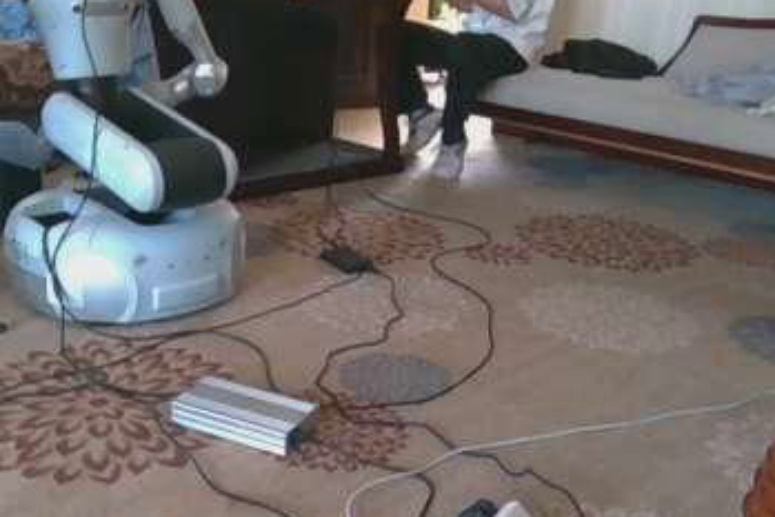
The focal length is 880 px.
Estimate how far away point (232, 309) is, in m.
2.193
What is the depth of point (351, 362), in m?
1.957
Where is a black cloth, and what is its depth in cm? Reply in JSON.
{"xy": [476, 58], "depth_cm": 345.2}
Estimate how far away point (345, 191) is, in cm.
325.4
